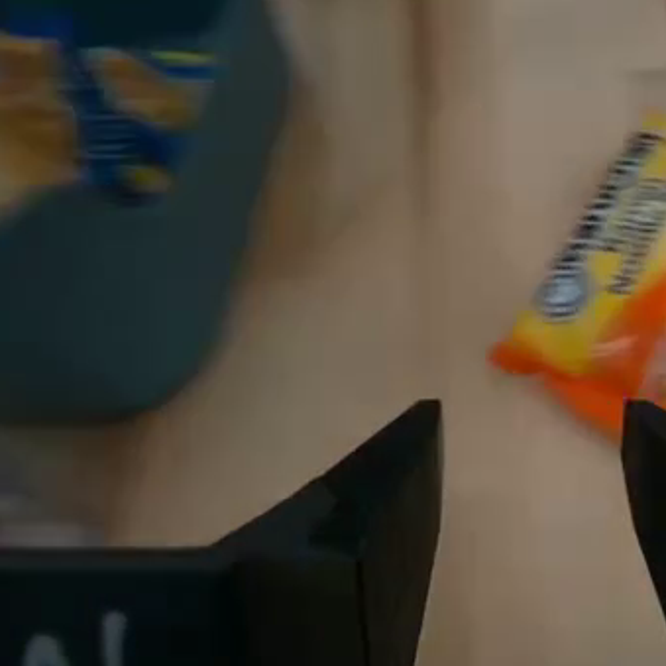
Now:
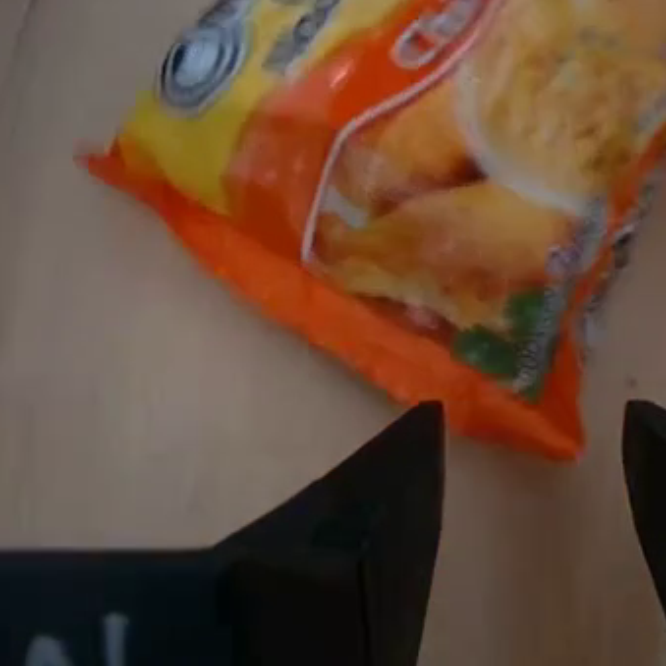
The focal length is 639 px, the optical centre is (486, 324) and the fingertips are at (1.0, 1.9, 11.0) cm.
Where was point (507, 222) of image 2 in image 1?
out of view
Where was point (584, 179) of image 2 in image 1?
out of view
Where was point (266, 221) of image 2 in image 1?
[622, 382]
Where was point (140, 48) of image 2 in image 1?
[502, 282]
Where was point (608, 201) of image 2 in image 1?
out of view
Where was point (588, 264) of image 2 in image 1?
out of view
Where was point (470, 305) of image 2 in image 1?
out of view
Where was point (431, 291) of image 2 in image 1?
out of view
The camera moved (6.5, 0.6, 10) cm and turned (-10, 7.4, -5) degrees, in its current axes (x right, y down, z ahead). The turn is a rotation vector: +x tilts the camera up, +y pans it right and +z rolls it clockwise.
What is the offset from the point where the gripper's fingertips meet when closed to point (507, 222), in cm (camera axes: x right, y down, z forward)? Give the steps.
Match in image 1: out of view, so can't triangulate
Depth ~ 10.9 cm
Right of the camera = (x - centre x) * depth / focal length = (507 - 486) * 10.9 / 639 = 0.4 cm
Down from the camera = (y - centre y) * depth / focal length = (222 - 324) * 10.9 / 639 = -1.7 cm
From the fingertips = (right, down, depth) - fingertips = (0.4, -1.7, 10.9) - (1.0, 1.9, 11.0) = (-0.6, -3.6, -0.1) cm
Is that point where the fingertips would close? no
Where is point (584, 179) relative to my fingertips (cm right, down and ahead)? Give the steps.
Match in image 1: out of view, so can't triangulate
Depth ~ 10.8 cm
Right of the camera = (x - centre x) * depth / focal length = (584 - 486) * 10.8 / 639 = 1.7 cm
Down from the camera = (y - centre y) * depth / focal length = (179 - 324) * 10.8 / 639 = -2.5 cm
From the fingertips = (right, down, depth) - fingertips = (1.7, -2.5, 10.8) - (1.0, 1.9, 11.0) = (0.7, -4.4, -0.2) cm
Is that point where the fingertips would close? no
